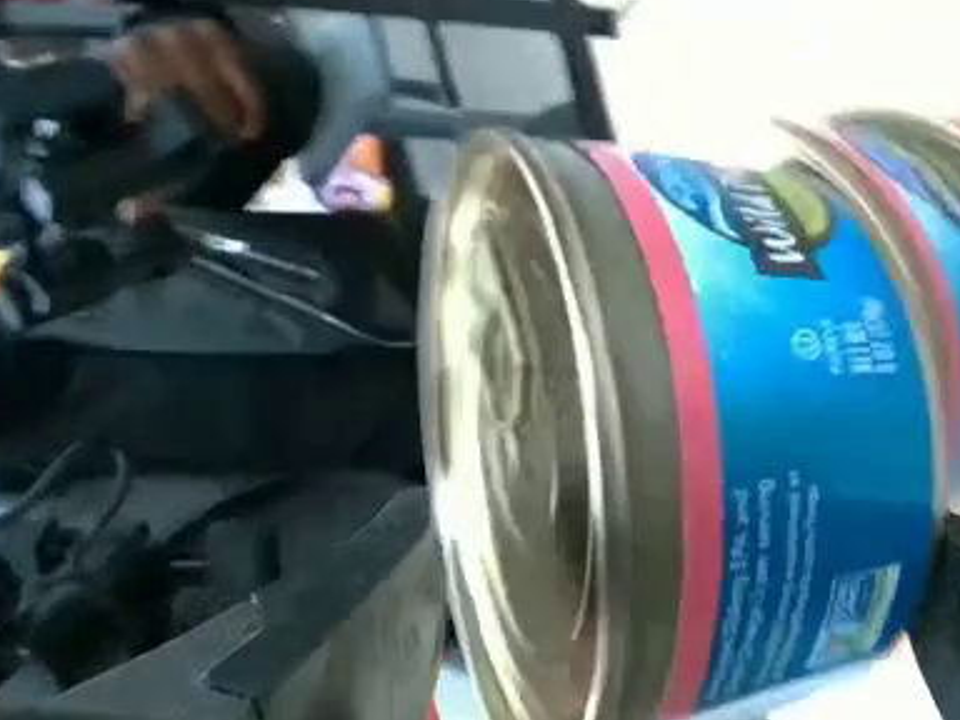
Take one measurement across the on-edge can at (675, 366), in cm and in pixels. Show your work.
True span: about 6.3 cm
Opposite edges: (651, 156), (717, 715)
Apparent span = sqrt((717 - 651)^2 + (715 - 156)^2) = 563 px
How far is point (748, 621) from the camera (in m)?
0.085
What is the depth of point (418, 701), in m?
0.096
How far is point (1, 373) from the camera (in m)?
0.788
